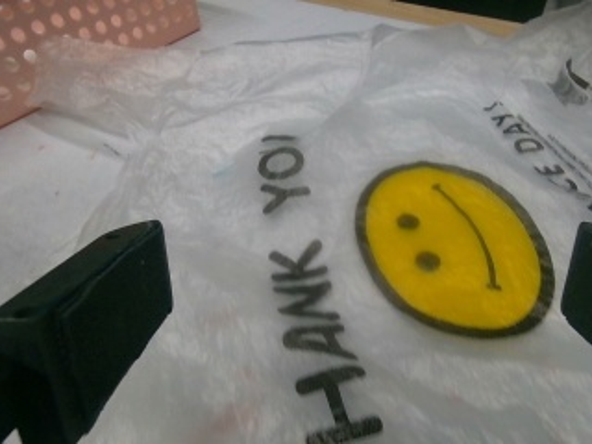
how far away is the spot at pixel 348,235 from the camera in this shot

Approx. 20.4 centimetres.

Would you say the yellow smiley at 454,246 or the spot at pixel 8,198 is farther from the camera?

The spot at pixel 8,198.

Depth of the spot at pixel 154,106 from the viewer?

Approx. 31.7 centimetres.

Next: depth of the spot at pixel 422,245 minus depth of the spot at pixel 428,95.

Approx. -8.8 centimetres.

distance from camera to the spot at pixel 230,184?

Approx. 24.4 centimetres.

